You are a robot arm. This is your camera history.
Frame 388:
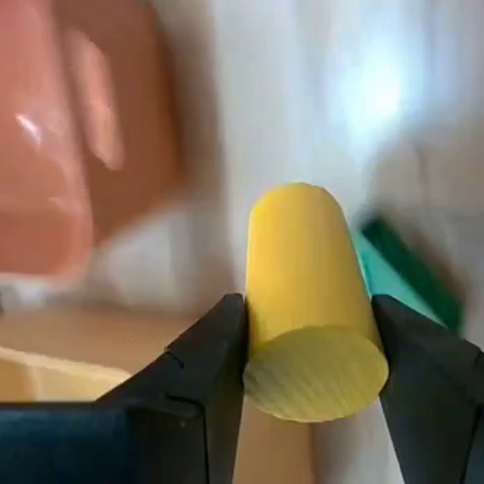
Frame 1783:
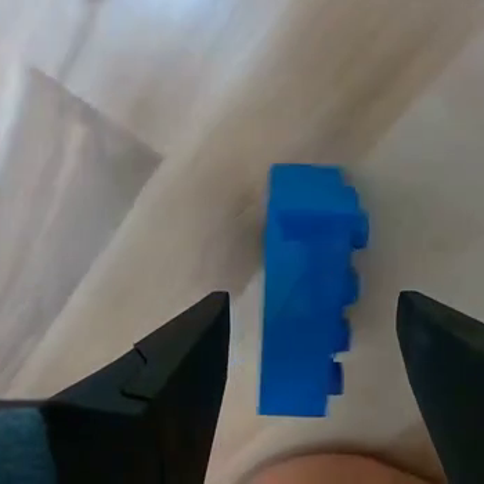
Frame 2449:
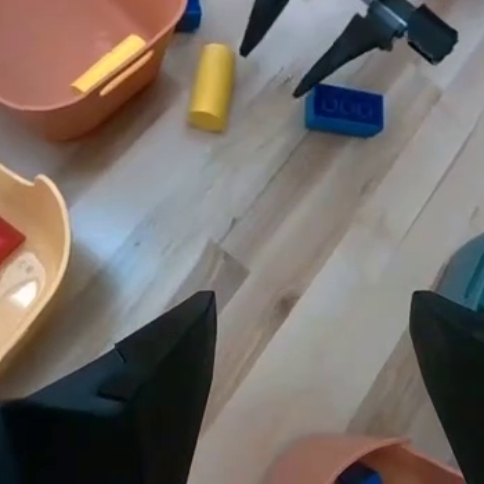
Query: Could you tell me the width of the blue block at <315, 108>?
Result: Approximately 1.5 inches.
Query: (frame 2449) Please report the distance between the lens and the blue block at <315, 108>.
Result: Close to 14.6 inches.
